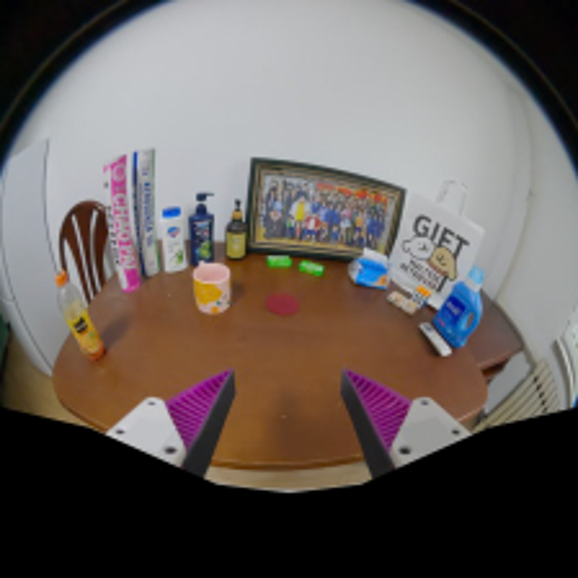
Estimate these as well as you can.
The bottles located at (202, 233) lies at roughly 64.5 centimetres from the camera.
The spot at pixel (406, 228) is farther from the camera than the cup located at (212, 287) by 23.2 centimetres.
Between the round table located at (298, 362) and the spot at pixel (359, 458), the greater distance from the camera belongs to the round table located at (298, 362).
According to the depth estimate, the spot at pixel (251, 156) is 72.1 centimetres from the camera.
